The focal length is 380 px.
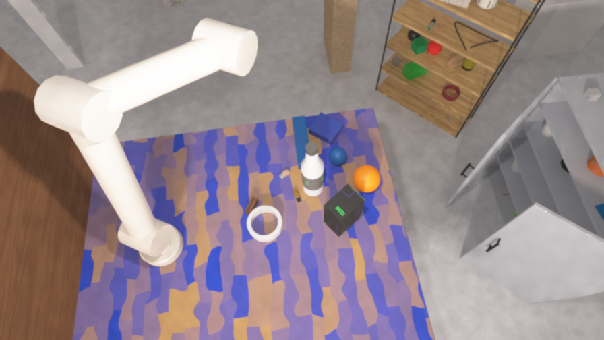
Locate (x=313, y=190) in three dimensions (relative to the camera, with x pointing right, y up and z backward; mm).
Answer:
(33, -58, -1067)

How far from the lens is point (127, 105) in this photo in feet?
2.111

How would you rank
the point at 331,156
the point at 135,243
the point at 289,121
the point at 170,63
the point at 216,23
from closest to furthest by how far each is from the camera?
the point at 170,63, the point at 216,23, the point at 135,243, the point at 331,156, the point at 289,121

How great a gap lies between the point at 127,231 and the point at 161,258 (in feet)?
0.439

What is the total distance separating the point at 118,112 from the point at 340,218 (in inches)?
21.34

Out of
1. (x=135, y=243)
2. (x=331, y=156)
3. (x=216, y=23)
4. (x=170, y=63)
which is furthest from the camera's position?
(x=331, y=156)

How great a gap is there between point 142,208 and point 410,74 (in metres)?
1.739

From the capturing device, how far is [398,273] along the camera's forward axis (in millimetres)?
996

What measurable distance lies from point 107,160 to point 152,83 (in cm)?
16.9

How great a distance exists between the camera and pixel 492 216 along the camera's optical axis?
2.027 m

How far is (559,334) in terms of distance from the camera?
5.787ft

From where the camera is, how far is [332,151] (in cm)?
111.0

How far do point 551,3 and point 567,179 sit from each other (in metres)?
1.122

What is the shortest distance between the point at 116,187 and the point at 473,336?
1718 millimetres

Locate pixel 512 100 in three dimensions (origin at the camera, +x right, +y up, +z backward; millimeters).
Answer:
(1300, 426, -2351)

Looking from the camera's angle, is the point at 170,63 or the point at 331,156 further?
the point at 331,156

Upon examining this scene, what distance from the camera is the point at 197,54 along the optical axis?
67.5 cm

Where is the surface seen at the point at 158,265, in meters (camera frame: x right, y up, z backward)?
(-0.382, -0.254, -1.015)

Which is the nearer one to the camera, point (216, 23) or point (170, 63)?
point (170, 63)

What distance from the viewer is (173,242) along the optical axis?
3.353 feet

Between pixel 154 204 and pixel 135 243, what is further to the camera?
pixel 154 204

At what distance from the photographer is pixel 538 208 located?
1259 mm

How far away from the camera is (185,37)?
2.704 m
